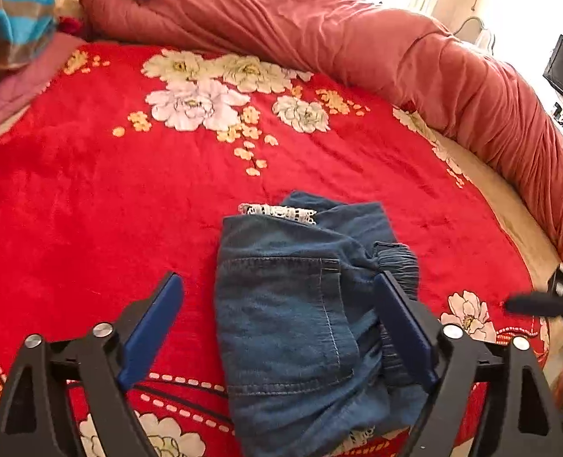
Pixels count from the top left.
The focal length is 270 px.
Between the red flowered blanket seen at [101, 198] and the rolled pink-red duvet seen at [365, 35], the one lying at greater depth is the rolled pink-red duvet.
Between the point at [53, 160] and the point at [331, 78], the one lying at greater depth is the point at [331, 78].
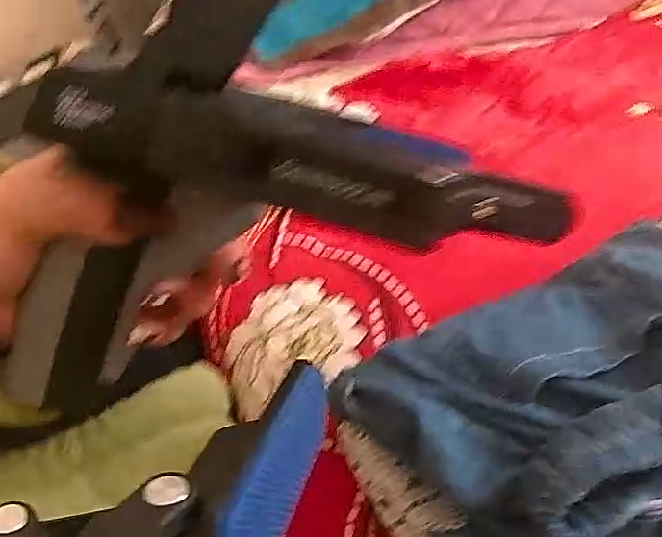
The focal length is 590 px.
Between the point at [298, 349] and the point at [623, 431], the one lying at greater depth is the point at [298, 349].
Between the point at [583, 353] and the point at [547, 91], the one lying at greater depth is the point at [547, 91].
